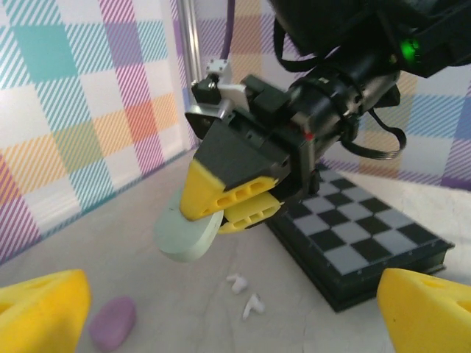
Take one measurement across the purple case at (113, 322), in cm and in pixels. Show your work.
Actual size ≈ 4.5 cm
Edge pixels: (99, 311), (128, 334)
Size in the image = √((128 - 99)² + (334 - 311)²) = 37 px
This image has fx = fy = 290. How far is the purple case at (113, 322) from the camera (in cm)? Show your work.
Distance from the camera = focal length · actual size / size in the image = 290 · 4.5 / 37 = 35.3 cm
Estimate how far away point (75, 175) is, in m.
0.58
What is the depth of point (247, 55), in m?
0.75
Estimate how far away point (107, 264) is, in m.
0.45
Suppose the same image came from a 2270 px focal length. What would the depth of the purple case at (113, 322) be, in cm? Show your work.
Distance from the camera = focal length · actual size / size in the image = 2270 · 4.5 / 37 = 276.1 cm
